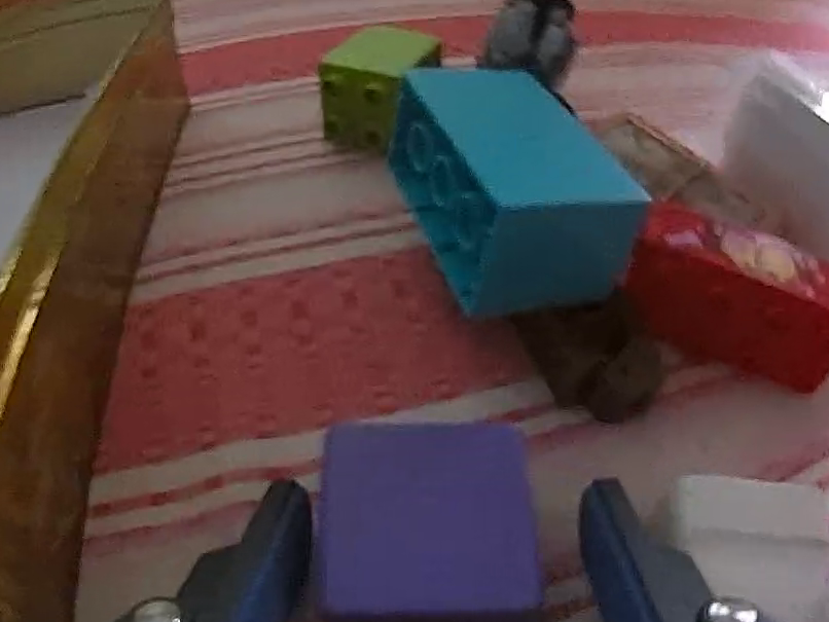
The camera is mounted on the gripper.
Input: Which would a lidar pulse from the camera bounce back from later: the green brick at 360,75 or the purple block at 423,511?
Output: the green brick
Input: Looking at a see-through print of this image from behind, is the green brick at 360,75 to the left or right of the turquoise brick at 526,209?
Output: right
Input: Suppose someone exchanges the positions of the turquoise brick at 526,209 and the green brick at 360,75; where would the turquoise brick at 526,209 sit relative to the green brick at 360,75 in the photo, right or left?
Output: left
